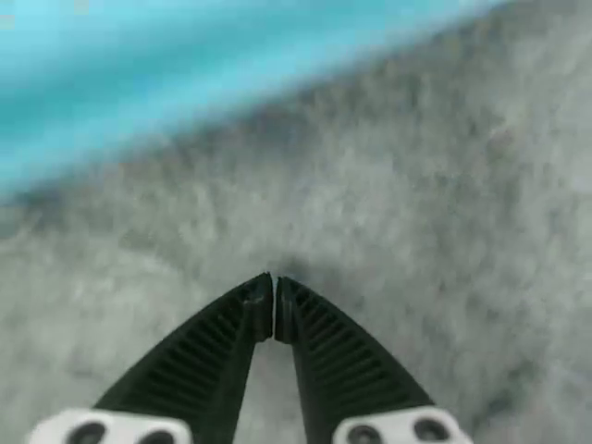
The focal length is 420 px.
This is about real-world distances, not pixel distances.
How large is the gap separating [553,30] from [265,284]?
14.7 cm

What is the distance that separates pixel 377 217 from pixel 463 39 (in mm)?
74

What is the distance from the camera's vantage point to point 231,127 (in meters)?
0.139

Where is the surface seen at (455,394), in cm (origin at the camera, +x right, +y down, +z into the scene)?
(5.3, 6.0, 14.6)

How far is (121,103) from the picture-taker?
13.4 centimetres

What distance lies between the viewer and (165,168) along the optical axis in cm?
13.5

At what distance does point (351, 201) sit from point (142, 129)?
0.072m

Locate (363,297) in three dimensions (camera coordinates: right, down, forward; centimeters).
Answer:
(2.0, 2.6, 14.3)

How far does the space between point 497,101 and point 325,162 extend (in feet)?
0.228

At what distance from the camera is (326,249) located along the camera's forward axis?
0.141 m

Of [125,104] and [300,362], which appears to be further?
[125,104]

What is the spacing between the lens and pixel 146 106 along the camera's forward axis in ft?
0.443

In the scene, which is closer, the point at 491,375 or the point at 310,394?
the point at 310,394

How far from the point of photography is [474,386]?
147 mm

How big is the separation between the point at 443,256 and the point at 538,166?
5.1 cm

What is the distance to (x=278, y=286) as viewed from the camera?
0.129 metres

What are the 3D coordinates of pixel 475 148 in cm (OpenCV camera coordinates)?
(6.2, -2.7, 15.2)

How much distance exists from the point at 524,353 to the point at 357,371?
0.090 m

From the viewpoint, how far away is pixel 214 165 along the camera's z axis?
0.137 meters

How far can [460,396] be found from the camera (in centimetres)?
14.6

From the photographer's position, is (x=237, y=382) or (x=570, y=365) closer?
(x=237, y=382)
